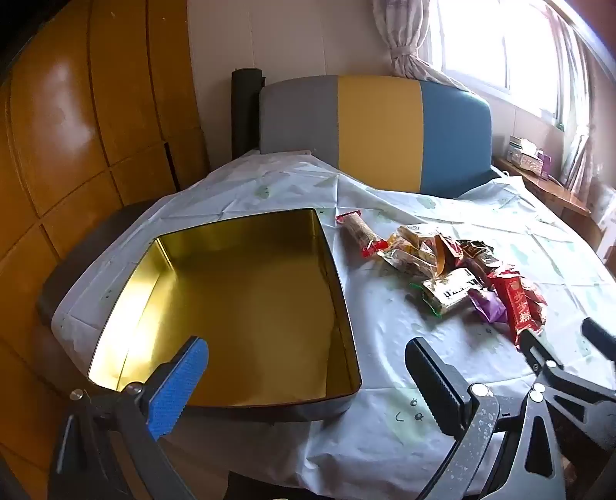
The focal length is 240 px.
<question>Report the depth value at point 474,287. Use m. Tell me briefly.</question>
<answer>The distance from the camera to point 474,287 is 0.249 m.</answer>
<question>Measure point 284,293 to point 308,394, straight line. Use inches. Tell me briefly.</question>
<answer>The distance of point 284,293 from point 308,394 is about 5.3 in.</answer>
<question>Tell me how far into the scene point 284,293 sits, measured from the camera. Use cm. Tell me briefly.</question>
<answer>Seen from the camera, point 284,293 lies at a depth of 29.7 cm.</answer>
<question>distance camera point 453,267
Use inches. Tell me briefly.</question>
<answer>Point 453,267 lies at roughly 11.4 in from the camera.</answer>
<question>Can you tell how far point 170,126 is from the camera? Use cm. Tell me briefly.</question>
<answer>Along the camera's viewing axis, point 170,126 is 95.2 cm out.</answer>
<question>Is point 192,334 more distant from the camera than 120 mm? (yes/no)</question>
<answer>yes</answer>
